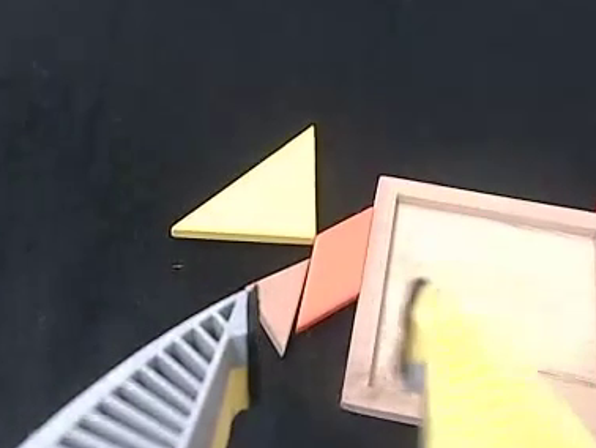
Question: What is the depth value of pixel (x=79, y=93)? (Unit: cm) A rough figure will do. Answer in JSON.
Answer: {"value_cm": 39}

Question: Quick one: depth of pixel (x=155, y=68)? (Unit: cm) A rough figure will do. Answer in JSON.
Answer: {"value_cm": 40}

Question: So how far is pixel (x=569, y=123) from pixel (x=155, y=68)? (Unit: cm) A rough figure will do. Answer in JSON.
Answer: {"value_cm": 25}

